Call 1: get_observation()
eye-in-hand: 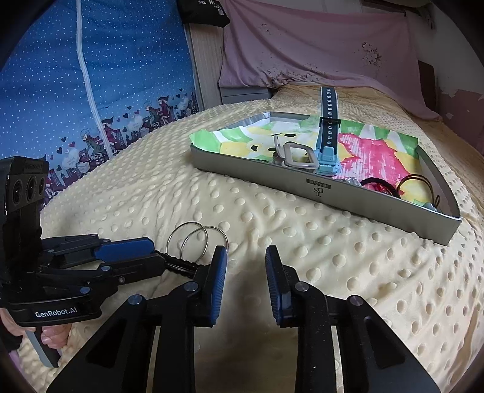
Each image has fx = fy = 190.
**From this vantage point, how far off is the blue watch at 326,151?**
about 18.4 centimetres

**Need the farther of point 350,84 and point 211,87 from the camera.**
point 211,87

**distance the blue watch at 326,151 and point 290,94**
about 92.2 centimetres

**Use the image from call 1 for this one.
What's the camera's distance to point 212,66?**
about 117.4 centimetres

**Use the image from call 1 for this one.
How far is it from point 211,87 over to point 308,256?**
about 149.8 centimetres

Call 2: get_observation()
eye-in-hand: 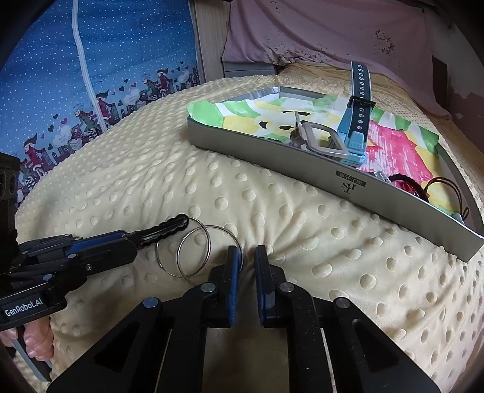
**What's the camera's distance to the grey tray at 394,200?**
about 9.8 centimetres

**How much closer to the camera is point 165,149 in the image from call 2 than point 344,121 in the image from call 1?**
10.0 centimetres

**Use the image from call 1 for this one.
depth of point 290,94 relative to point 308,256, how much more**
about 77.7 centimetres

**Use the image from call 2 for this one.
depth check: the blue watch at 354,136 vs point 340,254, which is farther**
the blue watch at 354,136

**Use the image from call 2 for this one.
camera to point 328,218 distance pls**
about 11.7 centimetres

